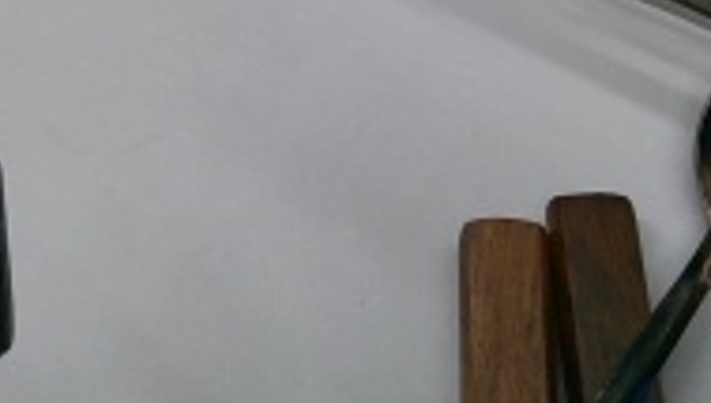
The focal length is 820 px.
the point at (679,348) depth ... 15.0 cm
viewer distance to the point at (475,212) ... 16.8 cm
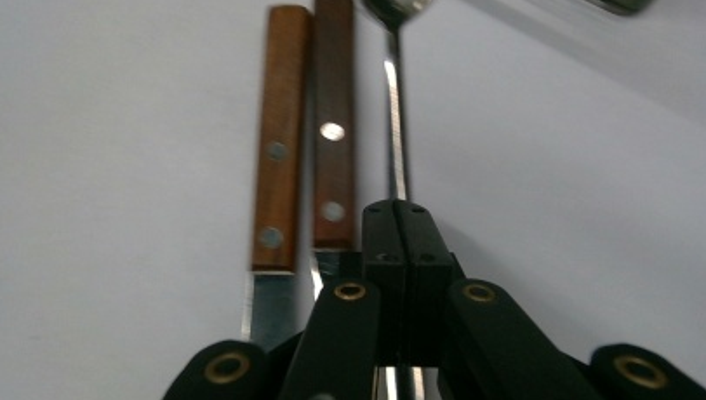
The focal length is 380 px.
the spoon at (395,124) depth ... 13.3 cm
viewer distance to the point at (127,296) ... 11.3 cm
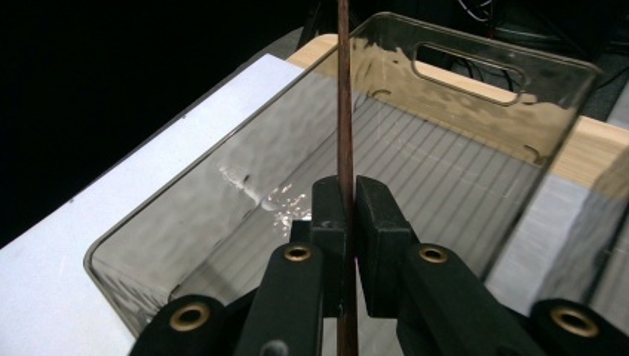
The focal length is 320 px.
the point at (291,319) depth ... 5.1 cm
viewer distance to the point at (214,202) ... 21.3 cm
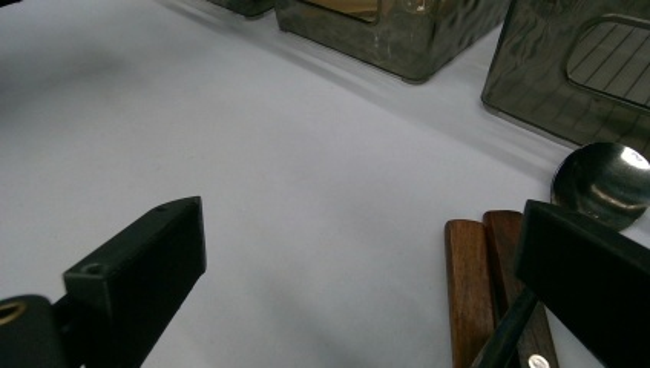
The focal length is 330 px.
the metal spoon at (601,180) depth ... 14.1 cm
viewer distance to the point at (206,301) ... 13.9 cm
